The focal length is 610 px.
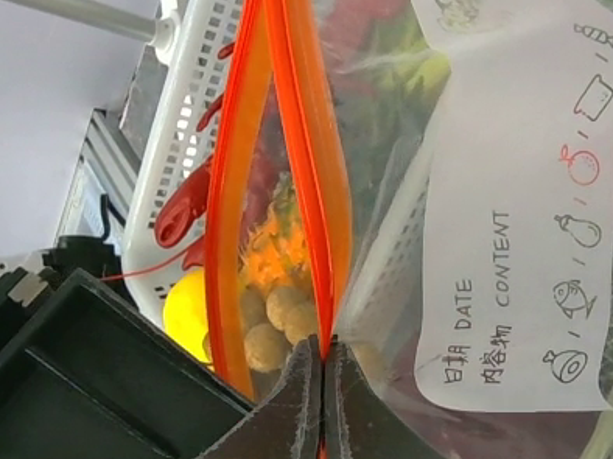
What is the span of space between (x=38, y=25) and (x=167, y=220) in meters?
0.402

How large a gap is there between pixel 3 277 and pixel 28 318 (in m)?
0.013

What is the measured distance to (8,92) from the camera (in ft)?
2.588

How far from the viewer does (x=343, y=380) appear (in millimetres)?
113

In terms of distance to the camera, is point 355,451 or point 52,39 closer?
point 355,451

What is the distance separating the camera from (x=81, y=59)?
0.812m

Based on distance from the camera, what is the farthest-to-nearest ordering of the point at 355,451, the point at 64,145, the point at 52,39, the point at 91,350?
1. the point at 64,145
2. the point at 52,39
3. the point at 91,350
4. the point at 355,451

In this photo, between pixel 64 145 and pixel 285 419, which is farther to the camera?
pixel 64 145

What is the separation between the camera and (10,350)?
156 millimetres

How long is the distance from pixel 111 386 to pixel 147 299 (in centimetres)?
36.4

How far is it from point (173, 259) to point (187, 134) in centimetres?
10.4

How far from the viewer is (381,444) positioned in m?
0.083

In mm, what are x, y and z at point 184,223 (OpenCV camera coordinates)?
(-99, -4, 501)

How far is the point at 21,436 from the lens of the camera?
0.153 m

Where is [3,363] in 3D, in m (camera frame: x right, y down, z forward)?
(-0.076, 0.034, 0.154)

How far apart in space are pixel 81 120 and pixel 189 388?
77.2 centimetres

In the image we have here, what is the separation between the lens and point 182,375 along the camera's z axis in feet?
0.562

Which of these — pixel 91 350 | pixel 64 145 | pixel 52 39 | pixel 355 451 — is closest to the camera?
pixel 355 451

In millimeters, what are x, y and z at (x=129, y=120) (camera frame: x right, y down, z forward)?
(-219, -134, 776)

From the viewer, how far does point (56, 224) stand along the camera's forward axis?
0.942 metres

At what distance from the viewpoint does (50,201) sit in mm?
913
